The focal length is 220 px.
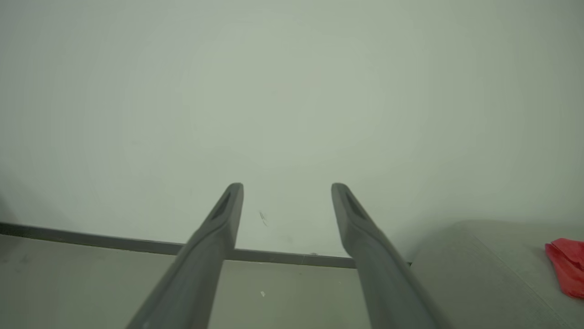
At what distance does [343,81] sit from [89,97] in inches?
20.78

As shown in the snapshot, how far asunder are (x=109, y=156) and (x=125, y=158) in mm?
36

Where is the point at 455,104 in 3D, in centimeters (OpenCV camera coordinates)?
(38.8, -13.0, 52.0)

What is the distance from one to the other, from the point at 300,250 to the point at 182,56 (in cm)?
61.4

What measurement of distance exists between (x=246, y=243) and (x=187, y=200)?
0.221 meters

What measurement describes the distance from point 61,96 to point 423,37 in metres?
0.752

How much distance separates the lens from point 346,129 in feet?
1.734

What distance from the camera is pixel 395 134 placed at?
545mm

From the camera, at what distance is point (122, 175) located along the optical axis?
0.528 metres

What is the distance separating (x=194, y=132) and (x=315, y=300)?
1.791 feet

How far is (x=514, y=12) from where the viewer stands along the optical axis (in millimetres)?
426

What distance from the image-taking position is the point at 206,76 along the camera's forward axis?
0.448 meters

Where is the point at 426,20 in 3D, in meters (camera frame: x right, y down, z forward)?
(0.268, -0.276, 0.431)

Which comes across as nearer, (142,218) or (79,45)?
(79,45)

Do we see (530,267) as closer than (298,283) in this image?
Yes

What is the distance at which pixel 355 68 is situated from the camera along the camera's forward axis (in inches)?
18.40

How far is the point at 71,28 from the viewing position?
0.381m

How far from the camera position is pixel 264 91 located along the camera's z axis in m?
0.472

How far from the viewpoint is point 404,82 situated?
1.602 ft

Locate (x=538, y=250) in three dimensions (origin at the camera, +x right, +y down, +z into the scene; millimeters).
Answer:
(538, 199, 454)

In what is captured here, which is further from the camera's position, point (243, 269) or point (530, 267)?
point (243, 269)
